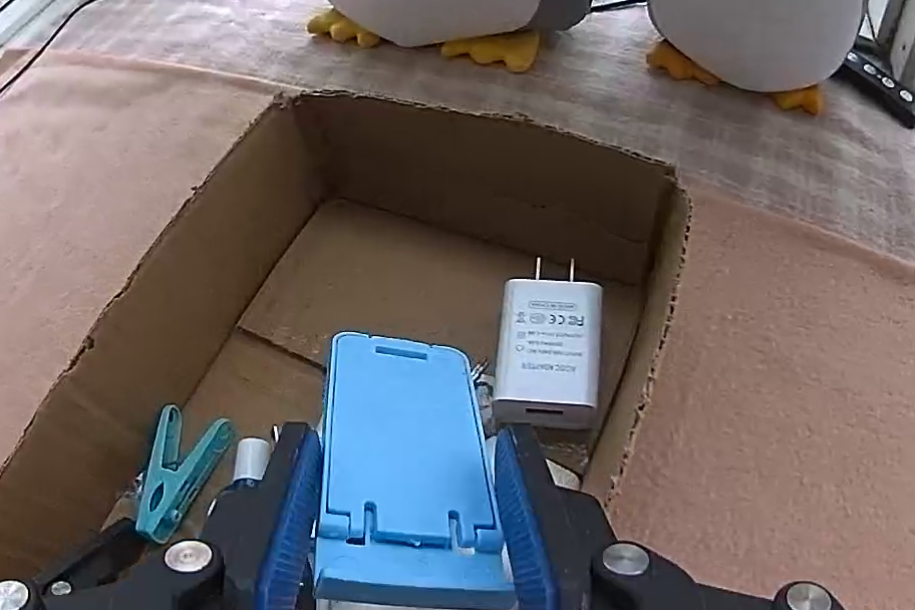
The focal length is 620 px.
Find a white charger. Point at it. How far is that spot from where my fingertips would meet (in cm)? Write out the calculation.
Where the fingertips would meet: at (410, 450), depth ≈ 12.9 cm
White charger: at (550, 333), depth ≈ 20.3 cm
Forward = object depth − fingertip depth = 20.3 − 12.9 = 7.4 cm
Right of the fingertips ≈ 4.7 cm
Down from the fingertips ≈ -1.9 cm
Straight-line distance = √(forward² + right² + down²) = √(7.4² + 4.7² + (-1.9)²) = 9.0 cm
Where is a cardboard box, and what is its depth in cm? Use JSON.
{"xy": [349, 211], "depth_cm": 28.2}
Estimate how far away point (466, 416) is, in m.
0.128
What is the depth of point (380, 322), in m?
0.246
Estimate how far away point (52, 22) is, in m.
0.506
